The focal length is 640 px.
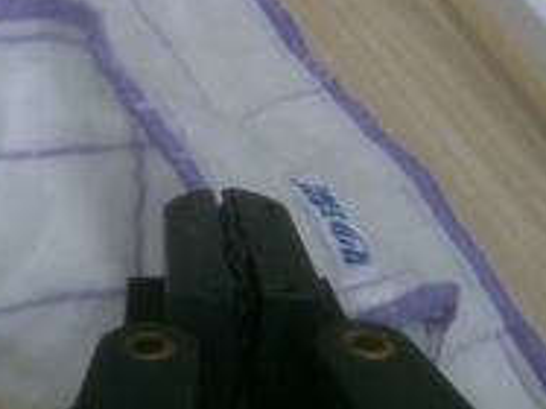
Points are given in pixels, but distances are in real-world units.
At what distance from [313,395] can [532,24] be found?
189 millimetres

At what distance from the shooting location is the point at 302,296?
8.0 cm

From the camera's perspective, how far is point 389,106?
22.7 cm

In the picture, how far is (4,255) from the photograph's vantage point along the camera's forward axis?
0.171 metres

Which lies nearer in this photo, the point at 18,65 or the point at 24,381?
the point at 24,381

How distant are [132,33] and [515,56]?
13.2cm

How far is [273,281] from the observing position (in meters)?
0.083

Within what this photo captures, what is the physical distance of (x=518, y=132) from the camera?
0.769ft

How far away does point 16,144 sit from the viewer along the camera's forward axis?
184 mm

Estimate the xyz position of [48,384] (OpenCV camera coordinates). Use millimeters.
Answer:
(-61, 49, 164)

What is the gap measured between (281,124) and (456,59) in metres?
0.073

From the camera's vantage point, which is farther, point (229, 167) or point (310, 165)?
point (310, 165)

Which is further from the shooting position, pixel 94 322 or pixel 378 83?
pixel 378 83

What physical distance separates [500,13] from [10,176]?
17.3cm

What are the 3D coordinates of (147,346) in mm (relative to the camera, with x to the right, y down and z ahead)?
(-15, 16, 72)

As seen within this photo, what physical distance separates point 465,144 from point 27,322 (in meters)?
0.154

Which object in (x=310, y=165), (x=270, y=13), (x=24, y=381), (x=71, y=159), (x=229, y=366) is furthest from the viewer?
(x=270, y=13)

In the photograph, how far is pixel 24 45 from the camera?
0.198 metres

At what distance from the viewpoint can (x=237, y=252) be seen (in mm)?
94

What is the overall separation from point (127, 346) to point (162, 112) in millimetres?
129

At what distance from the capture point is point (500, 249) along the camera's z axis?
0.708 feet

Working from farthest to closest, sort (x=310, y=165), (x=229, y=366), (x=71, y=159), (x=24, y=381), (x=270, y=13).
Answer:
1. (x=270, y=13)
2. (x=310, y=165)
3. (x=71, y=159)
4. (x=24, y=381)
5. (x=229, y=366)

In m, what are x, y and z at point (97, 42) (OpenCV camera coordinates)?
(-0.057, -0.053, 0.200)
